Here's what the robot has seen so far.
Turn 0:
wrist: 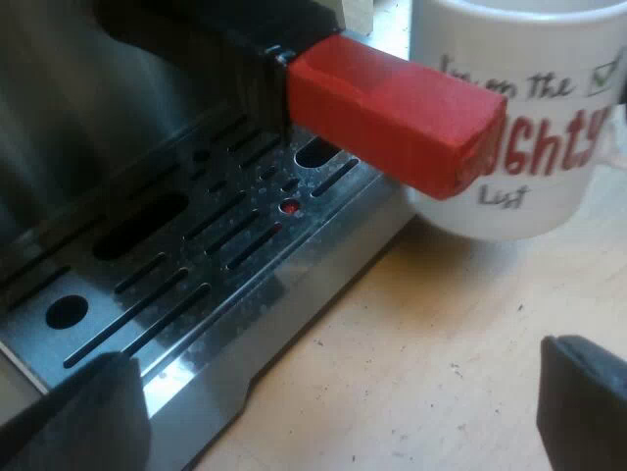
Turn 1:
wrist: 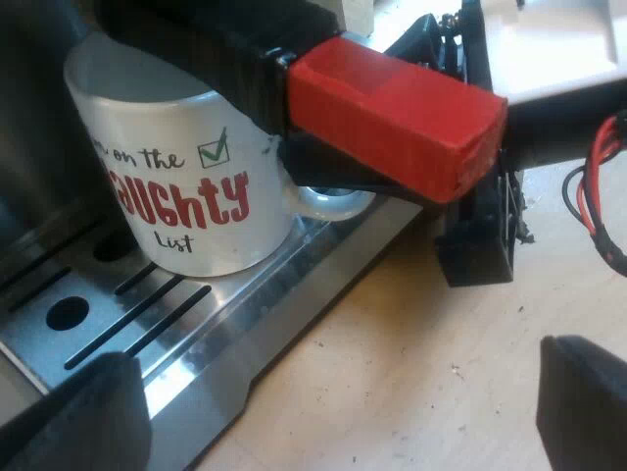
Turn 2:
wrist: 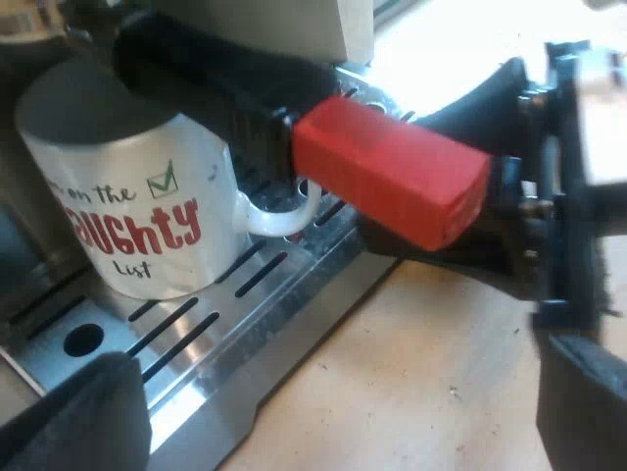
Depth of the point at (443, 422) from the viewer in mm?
300

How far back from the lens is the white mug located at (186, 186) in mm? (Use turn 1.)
232

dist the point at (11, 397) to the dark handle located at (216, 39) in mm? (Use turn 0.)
180

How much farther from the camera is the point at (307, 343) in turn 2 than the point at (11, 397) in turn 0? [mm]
62

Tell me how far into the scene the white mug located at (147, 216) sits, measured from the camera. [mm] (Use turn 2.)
252

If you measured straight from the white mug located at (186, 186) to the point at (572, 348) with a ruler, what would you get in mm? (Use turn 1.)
163

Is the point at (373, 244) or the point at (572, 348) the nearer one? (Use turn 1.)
point at (572, 348)

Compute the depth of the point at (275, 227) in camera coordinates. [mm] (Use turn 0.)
293

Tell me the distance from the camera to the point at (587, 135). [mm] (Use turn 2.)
203

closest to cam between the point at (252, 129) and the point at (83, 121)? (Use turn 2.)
point at (252, 129)

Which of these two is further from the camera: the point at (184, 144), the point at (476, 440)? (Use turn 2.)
point at (476, 440)

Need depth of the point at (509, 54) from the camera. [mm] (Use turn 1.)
196

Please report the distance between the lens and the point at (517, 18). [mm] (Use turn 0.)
199

